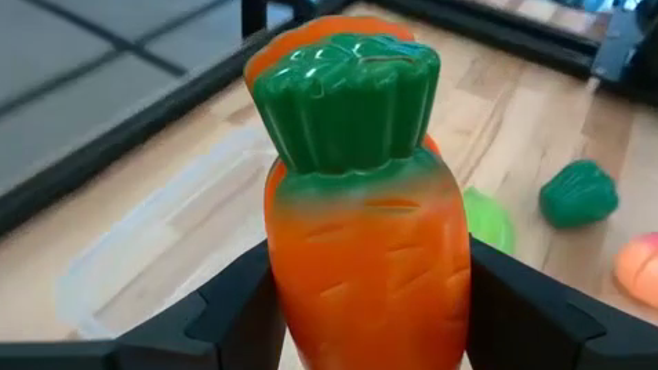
Input: Give an estimate of the distance between the carrot at <360, 254> and pixel <97, 39>.
[A] 5957 millimetres
[B] 3713 millimetres
[C] 9558 millimetres
[D] 2314 millimetres
Output: D
Input: Which has more distance from the camera: pixel <195, 106> or pixel <290, 42>?
[A] pixel <290, 42>
[B] pixel <195, 106>
Output: B
Input: From the camera's viewpoint, is pixel <44, 251> closer in than the carrot at <360, 254>?
[A] No
[B] Yes
Output: A
Input: Out of pixel <97, 39> and pixel <182, 336>, which is closer in?
[A] pixel <97, 39>
[B] pixel <182, 336>
Output: B
Input: How far from the camera would you say pixel <224, 109> is?
[A] 254 millimetres
[B] 421 millimetres
Output: B
